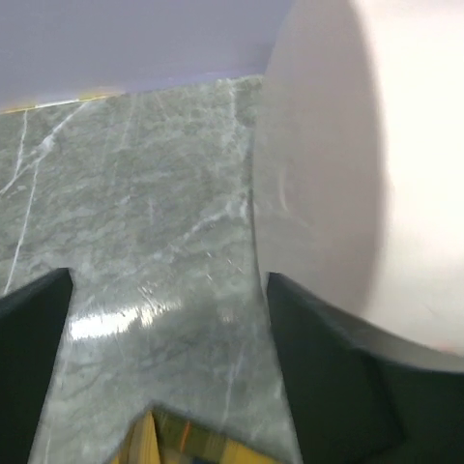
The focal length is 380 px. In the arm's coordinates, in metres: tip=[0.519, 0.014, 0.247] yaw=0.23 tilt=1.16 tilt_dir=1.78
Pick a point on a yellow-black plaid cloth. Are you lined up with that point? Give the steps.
Yellow-black plaid cloth: at (161, 437)
Spot straight below the gripper: (168, 316)
Error right in the image ≈ -0.003 m
Error up in the image ≈ -0.105 m
Image right, in the arm's axes = (cos(yaw), sin(yaw)) = (cos(0.23), sin(0.23)) = (0.974, 0.228)
Image up, in the arm's axes = (-sin(yaw), cos(yaw)) = (-0.228, 0.974)
Move = error right × image right + error up × image up = -0.003 × (0.974, 0.228) + (-0.105) × (-0.228, 0.974) = (0.021, -0.103) m
New position = tip + move = (0.519, 0.014) + (0.021, -0.103) = (0.540, -0.089) m
Length of the move = √(0.021² + (-0.103)²) = 0.105 m
Lined up (within 0.02 m)? 0.105 ≥ 0.02, so no
